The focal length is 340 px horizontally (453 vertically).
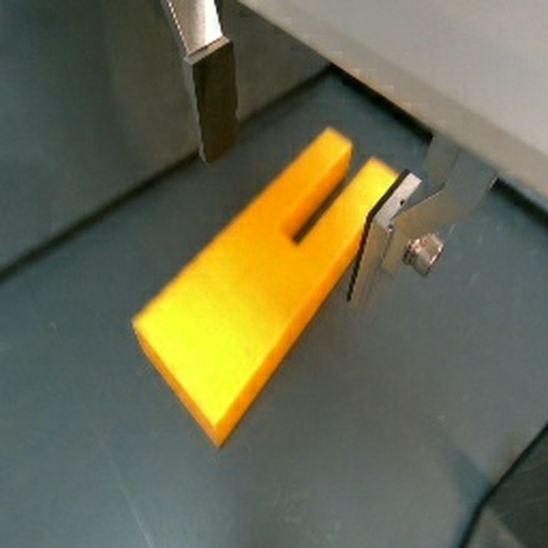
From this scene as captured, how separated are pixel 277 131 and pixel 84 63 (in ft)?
0.411

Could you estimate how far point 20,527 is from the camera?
124 mm

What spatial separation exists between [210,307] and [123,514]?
6.9 cm

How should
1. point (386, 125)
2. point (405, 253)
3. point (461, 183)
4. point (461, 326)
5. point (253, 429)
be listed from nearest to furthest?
point (461, 183) < point (405, 253) < point (253, 429) < point (461, 326) < point (386, 125)

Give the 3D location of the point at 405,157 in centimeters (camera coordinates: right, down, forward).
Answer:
(9.9, -6.3, 23.9)

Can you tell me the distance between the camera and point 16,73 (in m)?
0.165

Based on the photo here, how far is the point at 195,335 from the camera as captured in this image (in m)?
0.142

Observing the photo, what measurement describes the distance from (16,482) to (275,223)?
0.455 ft

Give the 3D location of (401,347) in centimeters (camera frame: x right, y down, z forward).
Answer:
(6.7, 2.8, 16.7)

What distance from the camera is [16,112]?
16.6 centimetres

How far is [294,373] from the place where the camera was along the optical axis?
15.8 cm

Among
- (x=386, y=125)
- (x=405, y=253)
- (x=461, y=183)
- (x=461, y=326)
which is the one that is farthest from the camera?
(x=386, y=125)

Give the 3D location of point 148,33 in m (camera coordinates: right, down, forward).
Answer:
(-0.071, -0.108, 0.197)

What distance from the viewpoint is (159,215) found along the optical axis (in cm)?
20.0

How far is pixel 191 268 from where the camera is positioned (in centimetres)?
15.8

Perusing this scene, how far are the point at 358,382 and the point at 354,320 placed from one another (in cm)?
2.6

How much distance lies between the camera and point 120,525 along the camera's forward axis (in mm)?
126

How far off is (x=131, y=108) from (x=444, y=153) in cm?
17.2

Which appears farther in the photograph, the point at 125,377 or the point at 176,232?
the point at 176,232

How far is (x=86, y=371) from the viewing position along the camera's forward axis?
6.03 inches

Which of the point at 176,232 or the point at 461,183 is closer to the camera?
the point at 461,183
